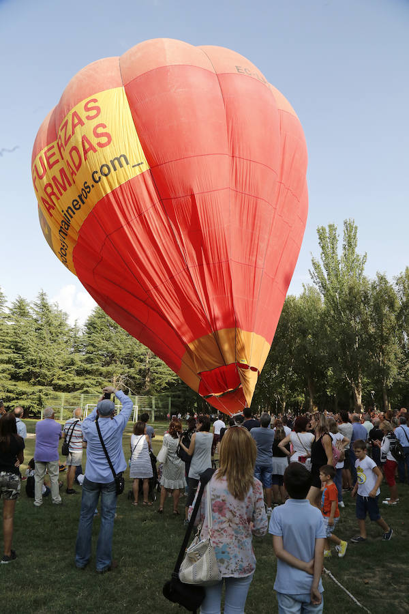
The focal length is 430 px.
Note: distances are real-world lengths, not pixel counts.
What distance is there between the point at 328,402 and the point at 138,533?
148ft

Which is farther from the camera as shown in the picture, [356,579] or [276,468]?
[276,468]

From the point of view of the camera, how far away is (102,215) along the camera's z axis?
28.7 ft

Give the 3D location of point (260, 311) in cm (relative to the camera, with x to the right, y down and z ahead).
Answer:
(116, 9, 893)

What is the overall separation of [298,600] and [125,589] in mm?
2314

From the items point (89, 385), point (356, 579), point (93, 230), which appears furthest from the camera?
point (89, 385)

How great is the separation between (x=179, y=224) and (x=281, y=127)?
3591mm

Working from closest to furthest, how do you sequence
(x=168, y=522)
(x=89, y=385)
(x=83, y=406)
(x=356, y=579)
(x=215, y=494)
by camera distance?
(x=215, y=494)
(x=356, y=579)
(x=168, y=522)
(x=83, y=406)
(x=89, y=385)

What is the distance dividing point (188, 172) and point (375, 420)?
8306 millimetres

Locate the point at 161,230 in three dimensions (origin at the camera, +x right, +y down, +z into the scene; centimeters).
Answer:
(-84, -148, 845)

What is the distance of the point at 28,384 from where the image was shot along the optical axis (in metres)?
38.9

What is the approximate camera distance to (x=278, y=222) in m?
9.37

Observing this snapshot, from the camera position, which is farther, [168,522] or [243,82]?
[243,82]

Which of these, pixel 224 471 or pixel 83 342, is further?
pixel 83 342

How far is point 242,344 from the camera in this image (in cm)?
838

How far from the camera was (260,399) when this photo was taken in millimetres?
39125

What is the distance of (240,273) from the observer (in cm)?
850

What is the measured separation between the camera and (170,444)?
7.21m

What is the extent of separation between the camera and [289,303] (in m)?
36.5

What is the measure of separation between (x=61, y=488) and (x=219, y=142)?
741 centimetres

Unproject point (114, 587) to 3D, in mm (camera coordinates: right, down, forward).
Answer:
(-883, 2743, 4246)

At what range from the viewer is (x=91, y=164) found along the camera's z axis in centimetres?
862

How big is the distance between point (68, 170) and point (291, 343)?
2929 cm
